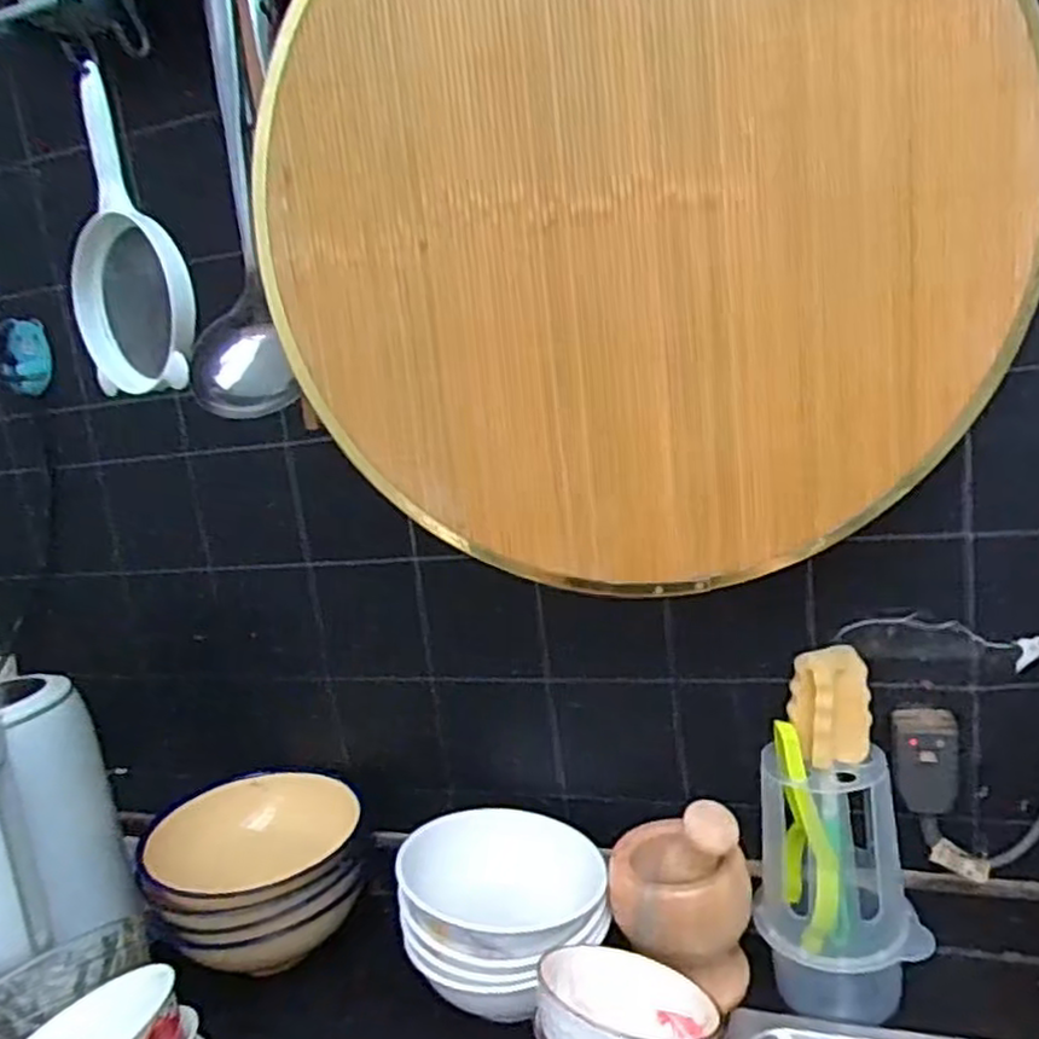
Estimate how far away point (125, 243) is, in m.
0.561
